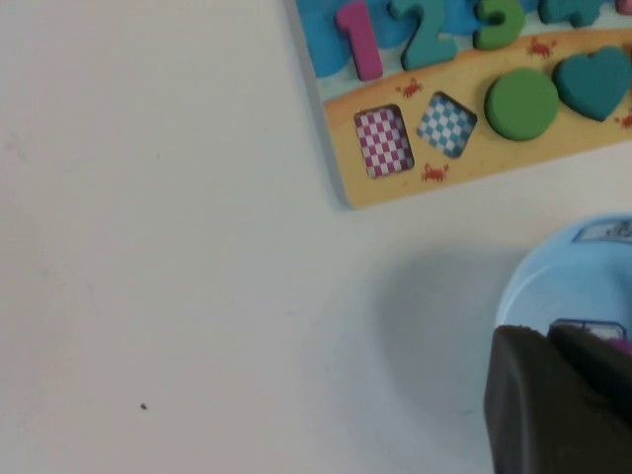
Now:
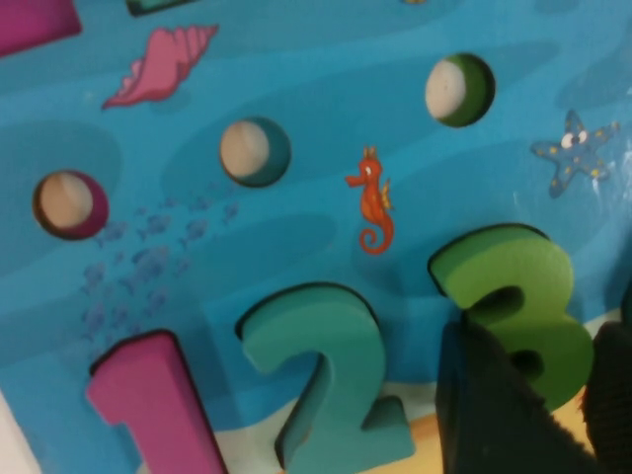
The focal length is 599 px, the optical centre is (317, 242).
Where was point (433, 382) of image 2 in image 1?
[470, 35]
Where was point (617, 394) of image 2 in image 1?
on the gripper
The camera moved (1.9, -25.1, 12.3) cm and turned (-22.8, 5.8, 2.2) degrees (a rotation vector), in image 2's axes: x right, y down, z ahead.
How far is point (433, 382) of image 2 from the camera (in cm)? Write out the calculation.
In image 1: (470, 35)
Lens distortion: small
With the camera's turn undone = (470, 35) rotated by (22.8, -5.8, -2.2) degrees = (423, -292)
Shift in y = -292 - 382 = -674 px
Pixels from centre = -292 - 242 = -534 px
Depth = (focal length * move down - pixels from centre * move ahead) / shift = (599 * (-25.1) - (-534) * 12.3) / (-674) = (-15034.9 - (-6568.2)) / (-674) = -8466.7 / (-674) = 12.6 cm
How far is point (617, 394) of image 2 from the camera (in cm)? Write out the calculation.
In image 1: it moves with the camera, so can't triangulate
Depth ≈ 10.8 cm
